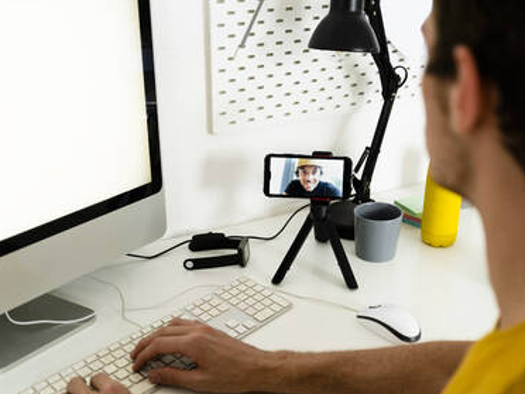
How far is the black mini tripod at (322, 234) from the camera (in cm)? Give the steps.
Edge pixels: (334, 204), (273, 284)
Physical span ≈ 18.0 cm
Apparent span = √((334 − 273)² + (284 − 204)²) = 101 px
Focal length ≈ 630 px
Distance = focal length × physical span ÷ apparent span = 630 × 18.0 ÷ 101 = 112.3 cm
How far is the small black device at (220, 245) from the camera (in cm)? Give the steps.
Edge pixels: (183, 261), (249, 257)
Physical span ≈ 12.4 cm
Apparent span = √((249 − 183)² + (261 − 257)²) = 66 px
Distance = focal length × physical span ÷ apparent span = 630 × 12.4 ÷ 66 = 118.4 cm
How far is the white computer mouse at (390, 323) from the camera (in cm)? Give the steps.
Edge pixels: (363, 308), (421, 338)
Physical span ≈ 10.0 cm
Apparent span = √((421 − 363)² + (338 − 308)²) = 65 px
Distance = focal length × physical span ÷ apparent span = 630 × 10.0 ÷ 65 = 96.9 cm
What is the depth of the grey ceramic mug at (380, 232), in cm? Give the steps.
Edge pixels: (377, 201), (377, 262)
Physical span ≈ 11.5 cm
Apparent span = 262 − 201 = 61 px
Distance = focal length × physical span ÷ apparent span = 630 × 11.5 ÷ 61 = 118.8 cm
